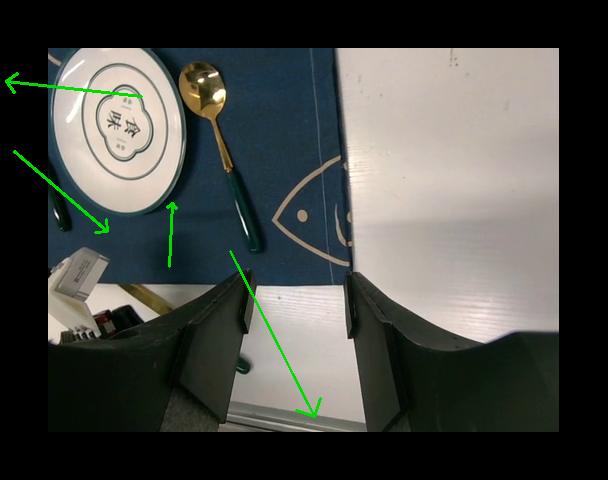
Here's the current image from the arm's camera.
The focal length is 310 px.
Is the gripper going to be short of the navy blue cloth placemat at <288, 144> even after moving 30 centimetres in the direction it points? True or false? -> False
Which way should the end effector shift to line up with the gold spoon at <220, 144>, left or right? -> Left
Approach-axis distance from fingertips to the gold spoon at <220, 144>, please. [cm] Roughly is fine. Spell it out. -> Eighteen centimetres
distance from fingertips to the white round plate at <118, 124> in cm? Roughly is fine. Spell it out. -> Thirty-one centimetres
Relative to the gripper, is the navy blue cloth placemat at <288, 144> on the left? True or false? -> True
